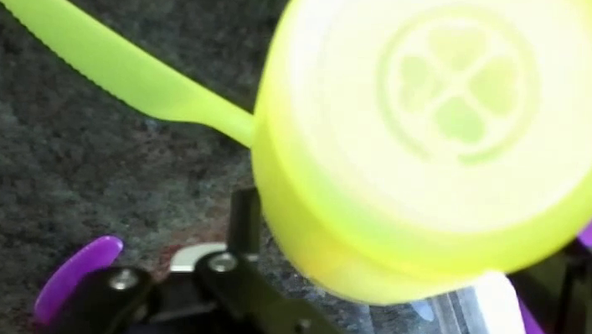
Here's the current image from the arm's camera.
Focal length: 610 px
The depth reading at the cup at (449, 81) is 4 inches.
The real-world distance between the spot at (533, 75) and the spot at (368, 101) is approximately 1 inch.
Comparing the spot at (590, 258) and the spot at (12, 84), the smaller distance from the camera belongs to the spot at (590, 258).
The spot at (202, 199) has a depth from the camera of 10 inches.
